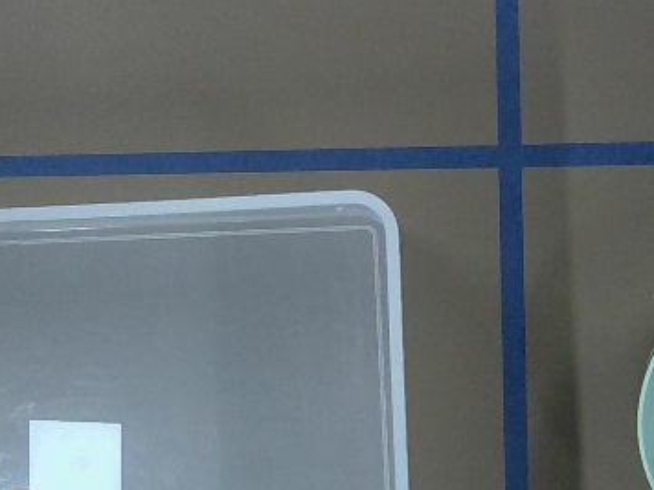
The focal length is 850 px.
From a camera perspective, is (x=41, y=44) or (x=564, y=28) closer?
(x=564, y=28)

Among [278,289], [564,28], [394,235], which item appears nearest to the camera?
[394,235]

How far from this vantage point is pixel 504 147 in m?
0.370

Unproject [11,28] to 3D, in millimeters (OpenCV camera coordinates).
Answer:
(-149, -102, 399)

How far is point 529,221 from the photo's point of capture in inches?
14.60

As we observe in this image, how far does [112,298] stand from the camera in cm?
39.9

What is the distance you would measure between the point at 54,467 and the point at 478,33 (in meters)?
0.278

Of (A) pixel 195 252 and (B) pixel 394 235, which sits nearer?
(B) pixel 394 235

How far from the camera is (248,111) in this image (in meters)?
0.385

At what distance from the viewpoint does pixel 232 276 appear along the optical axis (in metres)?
0.390

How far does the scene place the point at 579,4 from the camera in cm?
36.2

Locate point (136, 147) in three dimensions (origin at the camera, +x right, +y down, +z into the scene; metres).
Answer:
(-0.088, -0.045, 0.394)

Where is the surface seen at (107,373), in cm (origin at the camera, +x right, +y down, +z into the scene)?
(-10.1, 5.9, 40.2)

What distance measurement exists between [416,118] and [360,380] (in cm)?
11.9

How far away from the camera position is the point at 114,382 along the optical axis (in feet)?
1.317

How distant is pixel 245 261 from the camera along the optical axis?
1.277ft

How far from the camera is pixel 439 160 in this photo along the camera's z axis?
375 millimetres

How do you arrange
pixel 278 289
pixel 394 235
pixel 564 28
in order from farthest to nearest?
pixel 278 289 → pixel 564 28 → pixel 394 235

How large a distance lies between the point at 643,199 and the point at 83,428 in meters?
0.272

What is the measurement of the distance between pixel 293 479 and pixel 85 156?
6.91 inches

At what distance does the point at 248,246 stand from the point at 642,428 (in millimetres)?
180

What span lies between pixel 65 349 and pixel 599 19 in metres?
0.283

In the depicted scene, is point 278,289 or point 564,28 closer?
point 564,28
